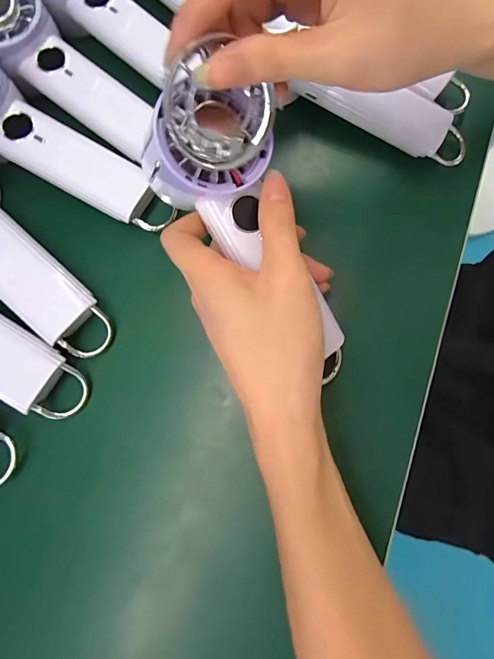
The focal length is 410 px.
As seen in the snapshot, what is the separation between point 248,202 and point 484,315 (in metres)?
0.278

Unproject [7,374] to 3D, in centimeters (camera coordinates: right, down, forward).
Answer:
(-15.2, 2.4, 28.3)

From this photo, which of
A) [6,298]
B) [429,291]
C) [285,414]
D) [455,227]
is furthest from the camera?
[429,291]

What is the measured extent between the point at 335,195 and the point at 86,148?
24.8 cm

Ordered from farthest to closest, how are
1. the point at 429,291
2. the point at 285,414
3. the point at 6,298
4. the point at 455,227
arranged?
1. the point at 429,291
2. the point at 455,227
3. the point at 6,298
4. the point at 285,414

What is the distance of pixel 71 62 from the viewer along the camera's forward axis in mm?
285

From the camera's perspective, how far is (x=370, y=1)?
14.3 centimetres

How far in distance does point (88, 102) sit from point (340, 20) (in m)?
0.215

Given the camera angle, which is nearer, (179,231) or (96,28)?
(179,231)

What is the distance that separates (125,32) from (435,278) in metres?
0.377

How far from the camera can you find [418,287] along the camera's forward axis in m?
0.440

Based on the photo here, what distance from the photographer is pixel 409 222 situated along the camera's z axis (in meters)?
0.412

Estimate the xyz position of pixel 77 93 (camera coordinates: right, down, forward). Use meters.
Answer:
(-0.124, -0.177, 0.287)

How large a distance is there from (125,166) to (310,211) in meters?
0.212

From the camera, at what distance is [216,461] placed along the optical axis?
0.289m

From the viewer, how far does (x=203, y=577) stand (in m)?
0.288

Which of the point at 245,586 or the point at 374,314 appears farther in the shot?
the point at 374,314

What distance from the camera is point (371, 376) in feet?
1.442

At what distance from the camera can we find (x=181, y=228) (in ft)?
0.780

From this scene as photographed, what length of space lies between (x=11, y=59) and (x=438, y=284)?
0.435m

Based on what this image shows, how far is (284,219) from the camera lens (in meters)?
0.210

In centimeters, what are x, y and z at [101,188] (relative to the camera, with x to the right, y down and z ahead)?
(-10.2, -10.3, 28.6)

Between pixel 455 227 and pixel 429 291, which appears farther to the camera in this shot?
pixel 429 291
